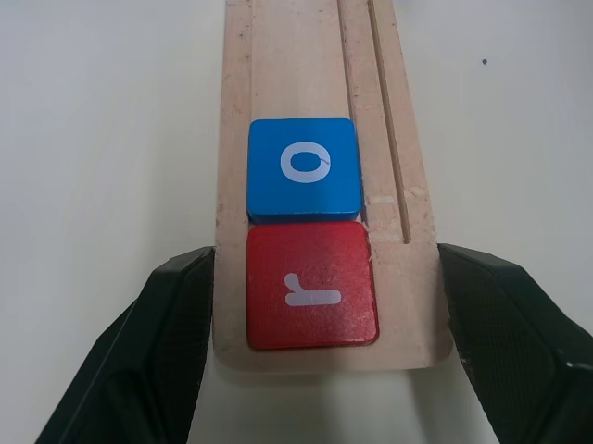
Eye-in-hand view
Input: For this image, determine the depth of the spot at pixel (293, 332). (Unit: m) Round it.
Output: approx. 0.09 m
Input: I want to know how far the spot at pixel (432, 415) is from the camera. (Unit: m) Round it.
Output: approx. 0.10 m
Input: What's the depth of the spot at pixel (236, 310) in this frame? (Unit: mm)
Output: approx. 91 mm
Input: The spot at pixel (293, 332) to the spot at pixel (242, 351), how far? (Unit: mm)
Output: approx. 13 mm
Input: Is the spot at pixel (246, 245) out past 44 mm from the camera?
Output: yes
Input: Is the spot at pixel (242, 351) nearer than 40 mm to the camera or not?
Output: no
